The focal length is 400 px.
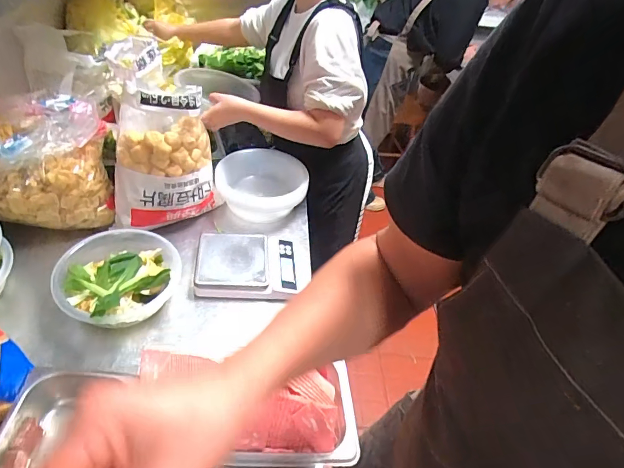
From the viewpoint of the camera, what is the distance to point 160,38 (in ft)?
4.06

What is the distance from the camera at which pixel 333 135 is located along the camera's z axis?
3.169 ft

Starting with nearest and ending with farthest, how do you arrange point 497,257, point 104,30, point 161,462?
1. point 161,462
2. point 497,257
3. point 104,30

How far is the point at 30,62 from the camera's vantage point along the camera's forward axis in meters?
0.93

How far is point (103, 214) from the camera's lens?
84.0cm

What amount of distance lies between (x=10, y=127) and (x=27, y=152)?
18.8cm

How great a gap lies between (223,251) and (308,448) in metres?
0.42

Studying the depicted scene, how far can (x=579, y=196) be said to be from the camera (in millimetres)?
190

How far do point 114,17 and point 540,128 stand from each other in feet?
4.44

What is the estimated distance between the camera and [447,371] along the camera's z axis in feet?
0.88

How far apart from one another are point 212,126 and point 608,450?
0.95 meters

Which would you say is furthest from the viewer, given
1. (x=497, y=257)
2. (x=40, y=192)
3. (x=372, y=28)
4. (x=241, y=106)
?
(x=372, y=28)

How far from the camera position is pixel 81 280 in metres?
0.68

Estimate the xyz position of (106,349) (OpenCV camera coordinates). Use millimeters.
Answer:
(-364, 204, 674)

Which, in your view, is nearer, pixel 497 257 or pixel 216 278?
pixel 497 257

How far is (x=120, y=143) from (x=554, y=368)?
2.727ft

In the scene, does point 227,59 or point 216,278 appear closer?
point 216,278

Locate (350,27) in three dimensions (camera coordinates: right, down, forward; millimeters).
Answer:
(87, -482, 941)

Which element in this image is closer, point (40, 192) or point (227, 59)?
point (40, 192)

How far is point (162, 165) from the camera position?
79.3 centimetres

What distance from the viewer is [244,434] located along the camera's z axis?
23.3 cm

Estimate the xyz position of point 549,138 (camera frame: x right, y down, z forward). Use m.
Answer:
(0.124, -0.051, 0.226)

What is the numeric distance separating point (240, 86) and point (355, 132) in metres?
0.40
